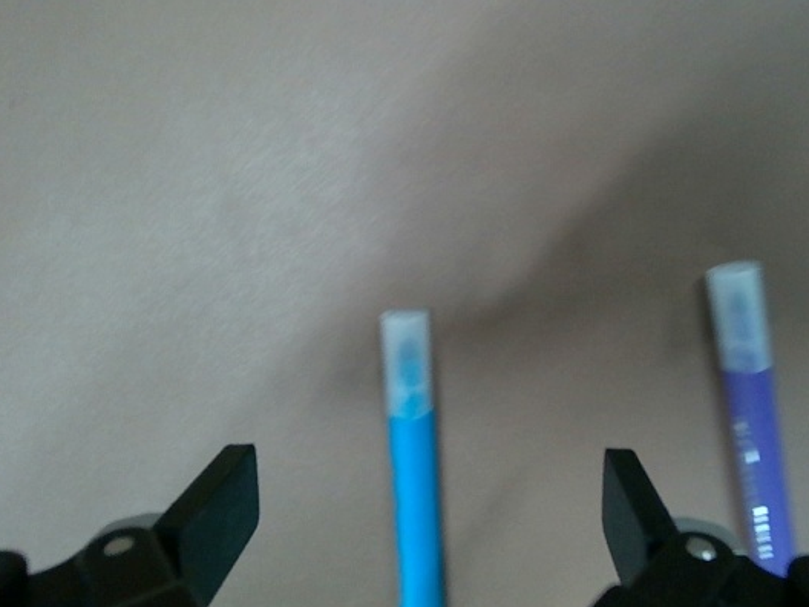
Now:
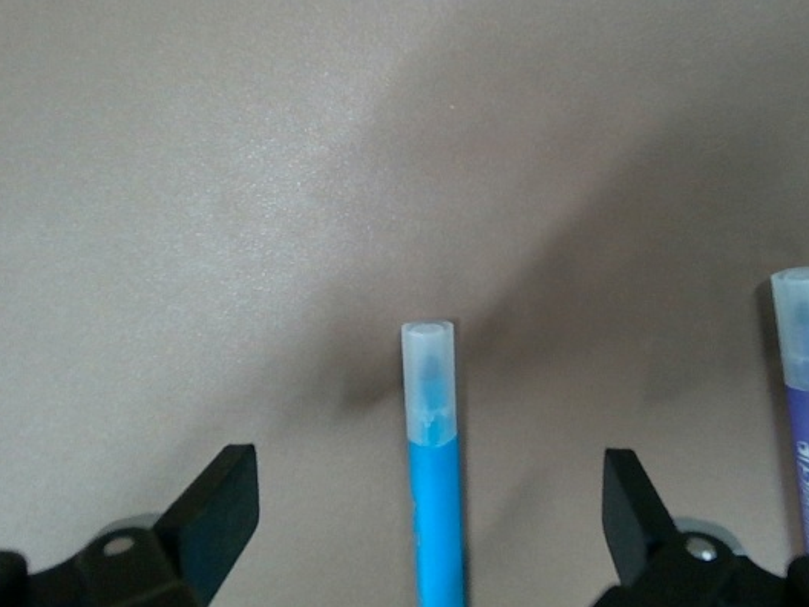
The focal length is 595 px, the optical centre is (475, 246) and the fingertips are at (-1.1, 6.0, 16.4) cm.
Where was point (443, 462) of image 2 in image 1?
[420, 442]
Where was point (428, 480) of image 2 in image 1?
[406, 457]
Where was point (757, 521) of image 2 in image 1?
[700, 497]
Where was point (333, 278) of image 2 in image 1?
[322, 271]
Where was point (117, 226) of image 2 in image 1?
[133, 225]
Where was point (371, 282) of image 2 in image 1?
[356, 275]
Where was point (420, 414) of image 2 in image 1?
[398, 391]
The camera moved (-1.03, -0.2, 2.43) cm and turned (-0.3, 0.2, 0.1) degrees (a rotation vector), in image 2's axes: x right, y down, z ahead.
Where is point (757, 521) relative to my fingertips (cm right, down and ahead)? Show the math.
In image 1: (700, 497)
Lens distortion: small
Corrected for the turn = (700, 497) rotated by (0.3, -0.2, -0.1) degrees = (698, 493)
Shift in x = 698 - 757 = -59 px
Pixels from centre = 698 - 475 = 223 px
Depth = (focal length * move right - pixels from centre * move ahead) / shift = (595 * (-1.03) - 223 * 2.43) / (-59) = (-612.85 - 541.89) / (-59) = -1154.74 / (-59) = 19.6 cm
Right of the camera = (x - centre x) * depth / focal length = (757 - 475) * 19.6 / 595 = 9.3 cm
Down from the camera = (y - centre y) * depth / focal length = (521 - 246) * 19.6 / 595 = 9.1 cm
From the fingertips = (right, down, depth) - fingertips = (9.3, 9.1, 19.6) - (-1.1, 6.0, 16.4) = (10.4, 3.1, 3.2) cm
Would closing now pinch that exact spot? no
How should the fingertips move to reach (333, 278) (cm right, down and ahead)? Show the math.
In image 1: (322, 271)
Lens distortion: small
Corrected for the turn = (322, 271) rotated by (0.3, -0.2, -0.1) degrees = (320, 268)
Shift in x = 320 - 333 = -13 px
Pixels from centre = 320 - 475 = -155 px
Depth = (focal length * move right - pixels from centre * move ahead) / shift = (595 * (-1.03) - (-155) * 2.43) / (-13) = (-612.85 - (-376.65)) / (-13) = -236.2 / (-13) = 18.2 cm
Right of the camera = (x - centre x) * depth / focal length = (333 - 475) * 18.2 / 595 = -4.3 cm
Down from the camera = (y - centre y) * depth / focal length = (278 - 246) * 18.2 / 595 = 1.0 cm
From the fingertips = (right, down, depth) - fingertips = (-4.3, 1.0, 18.2) - (-1.1, 6.0, 16.4) = (-3.2, -5.0, 1.8) cm
Would closing now pinch that exact spot? no
